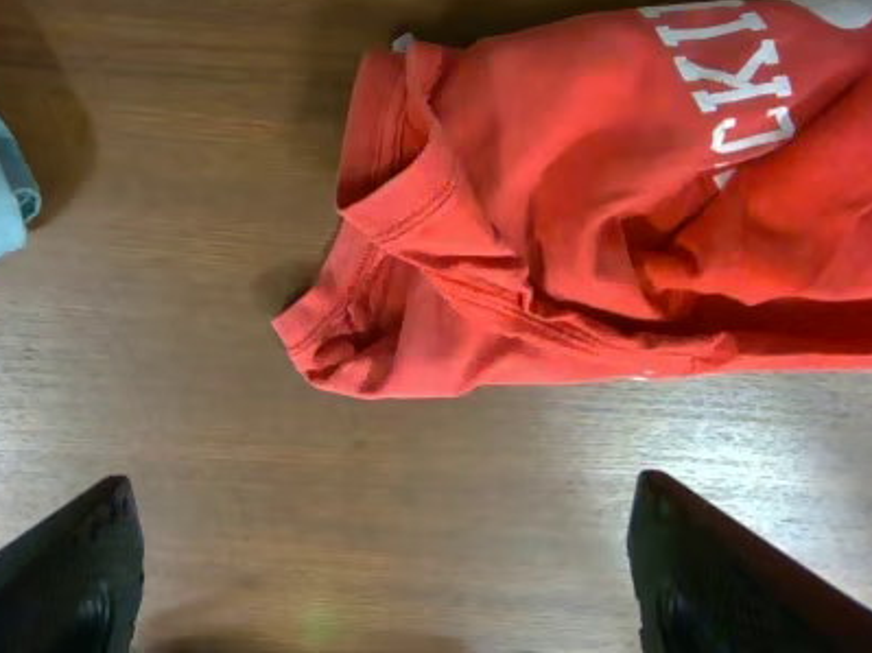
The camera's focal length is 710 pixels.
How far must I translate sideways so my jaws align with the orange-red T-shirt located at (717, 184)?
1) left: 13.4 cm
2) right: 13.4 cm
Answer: 2
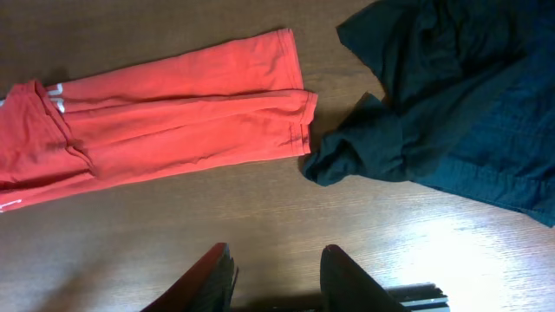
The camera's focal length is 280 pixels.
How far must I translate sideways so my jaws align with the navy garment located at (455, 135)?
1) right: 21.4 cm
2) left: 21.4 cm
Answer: 1
